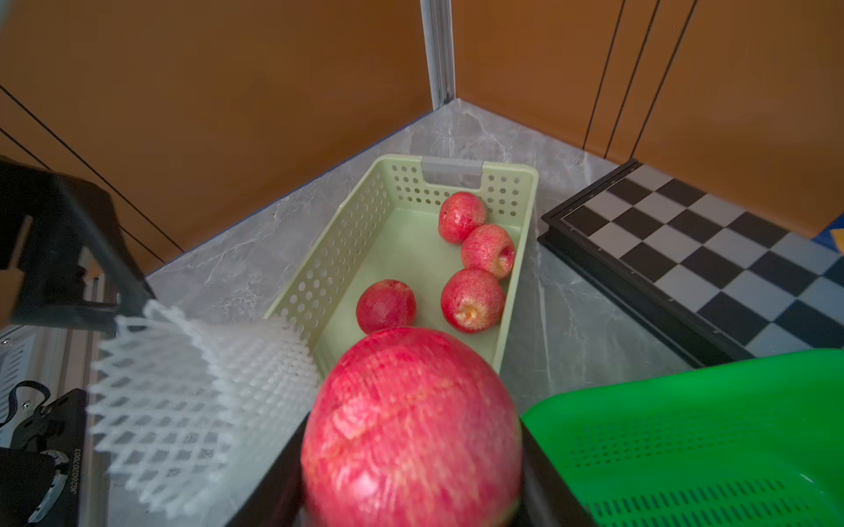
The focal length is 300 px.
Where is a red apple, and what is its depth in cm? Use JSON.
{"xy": [411, 443], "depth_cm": 6.6}
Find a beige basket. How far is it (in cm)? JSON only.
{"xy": [379, 240], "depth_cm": 43.1}
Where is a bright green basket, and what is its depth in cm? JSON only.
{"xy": [707, 447], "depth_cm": 22.6}
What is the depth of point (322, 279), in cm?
34.5
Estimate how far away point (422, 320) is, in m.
0.340
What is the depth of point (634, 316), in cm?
29.9
